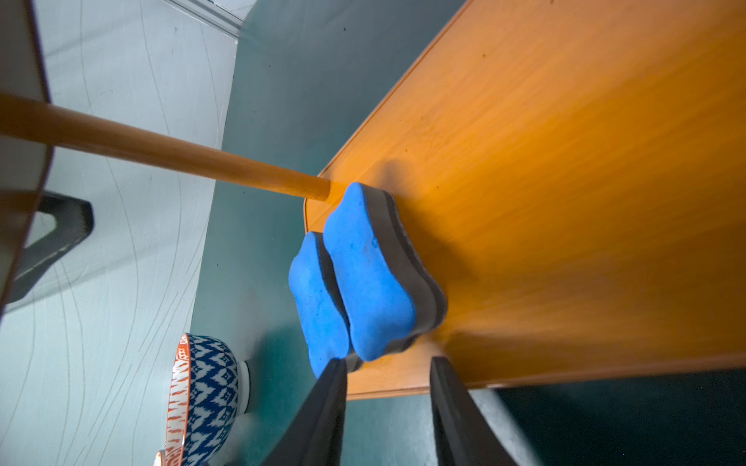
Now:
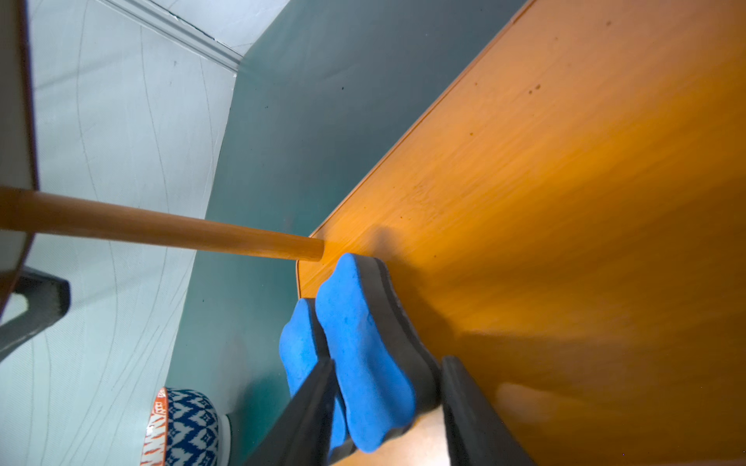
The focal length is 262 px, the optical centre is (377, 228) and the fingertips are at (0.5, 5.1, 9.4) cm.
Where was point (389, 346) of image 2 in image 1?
[392, 267]
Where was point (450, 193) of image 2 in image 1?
[455, 119]
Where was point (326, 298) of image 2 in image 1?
[333, 227]
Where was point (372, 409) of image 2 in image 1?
[374, 323]
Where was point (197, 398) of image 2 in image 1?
[217, 343]
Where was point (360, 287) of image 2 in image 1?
[366, 213]
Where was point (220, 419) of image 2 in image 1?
[239, 364]
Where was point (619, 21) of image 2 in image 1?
out of view
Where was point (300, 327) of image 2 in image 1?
[308, 258]
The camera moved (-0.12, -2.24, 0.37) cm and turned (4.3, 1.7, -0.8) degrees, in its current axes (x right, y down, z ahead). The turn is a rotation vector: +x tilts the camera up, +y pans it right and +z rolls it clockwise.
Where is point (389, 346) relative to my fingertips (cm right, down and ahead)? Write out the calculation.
In image 1: (392, 267)
Lens distortion: small
Corrected for the turn = (392, 267) rotated by (-4.3, -1.7, 0.8) degrees = (384, 287)
Parallax in y = 287 - 346 = -59 px
Pixels from centre = 287 - 228 = 59 px
Depth = (focal length * move down - pixels from centre * move ahead) / parallax = (262 * (-2.24) - 59 * 0.37) / (-59) = (-586.88 - 21.83) / (-59) = -608.71 / (-59) = 10.3 cm
Right of the camera ≈ 0.5 cm
Down from the camera ≈ 4.3 cm
From the fingertips = (right, down, depth) - fingertips = (0.5, 4.3, 10.3) - (0.5, 5.1, 9.4) = (0.0, -0.8, 0.9) cm
Between the fingers? maybe
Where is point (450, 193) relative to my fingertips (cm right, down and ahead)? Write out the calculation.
In image 1: (455, 119)
Lens distortion: small, but non-square pixels can throw off triangulation
Estimated depth ≈ 12.2 cm
Right of the camera = (x - centre x) * depth / focal length = (450 - 377) * 12.2 / 262 = 3.4 cm
Down from the camera = (y - centre y) * depth / focal length = (193 - 228) * 12.2 / 262 = -1.6 cm
From the fingertips = (right, down, depth) - fingertips = (3.4, -1.6, 12.2) - (0.5, 5.1, 9.4) = (2.9, -6.7, 2.8) cm
Between the fingers? no
